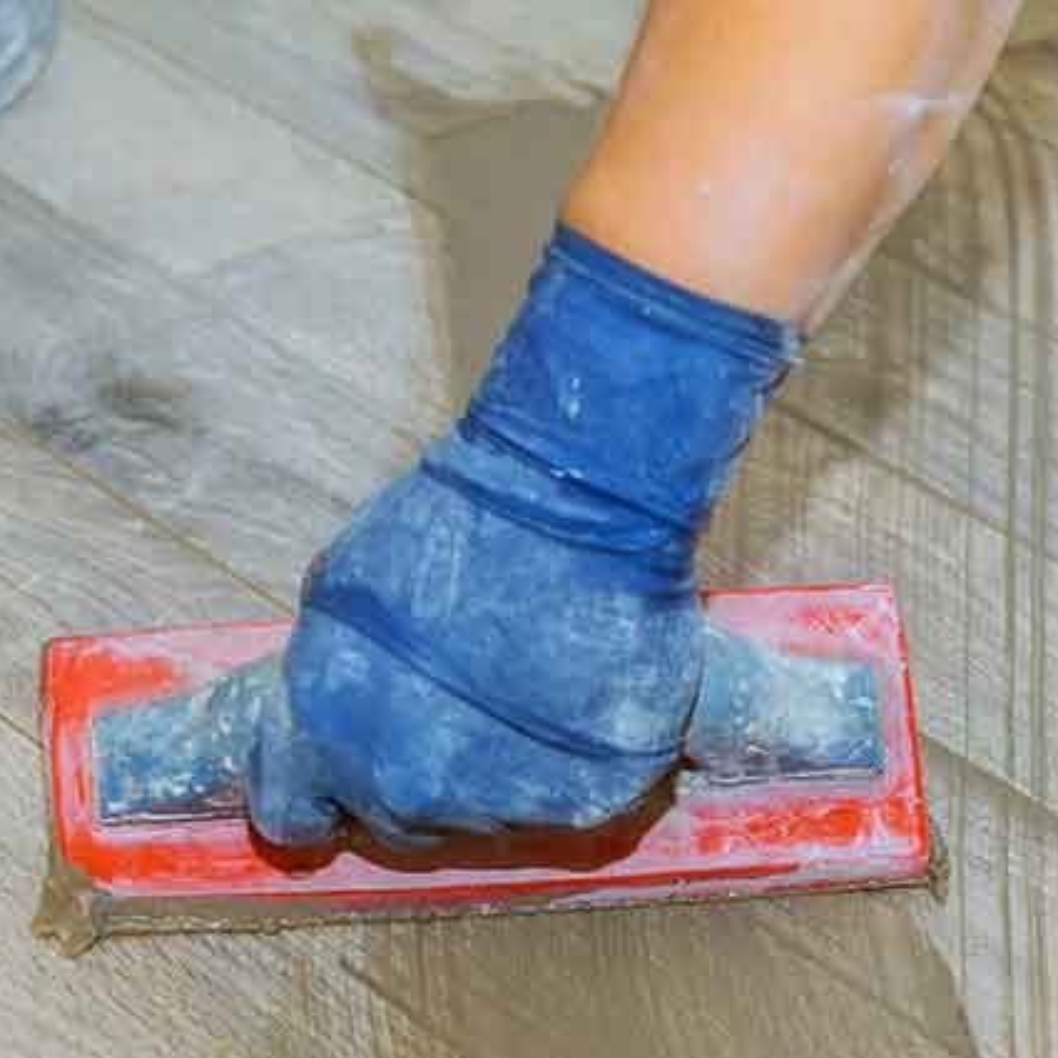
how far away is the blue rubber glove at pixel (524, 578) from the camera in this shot about 1.14m
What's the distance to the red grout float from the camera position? about 1.24m
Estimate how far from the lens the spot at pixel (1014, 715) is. about 1.33m
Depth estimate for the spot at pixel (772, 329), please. about 1.12m
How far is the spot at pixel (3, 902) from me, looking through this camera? about 1.24m
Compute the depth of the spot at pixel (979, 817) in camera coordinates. about 1.29m
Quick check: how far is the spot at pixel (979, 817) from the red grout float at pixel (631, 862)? about 0.12m
